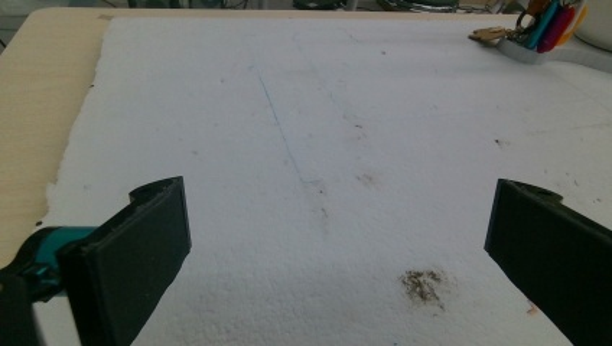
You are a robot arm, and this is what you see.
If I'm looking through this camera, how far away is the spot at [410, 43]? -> 370 mm.
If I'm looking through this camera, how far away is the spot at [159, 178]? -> 188 mm.
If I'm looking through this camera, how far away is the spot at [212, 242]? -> 164 mm.
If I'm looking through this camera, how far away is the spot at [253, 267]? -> 157 mm.
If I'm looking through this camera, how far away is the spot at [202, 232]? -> 167 mm.
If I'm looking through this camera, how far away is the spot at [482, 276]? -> 168 mm.
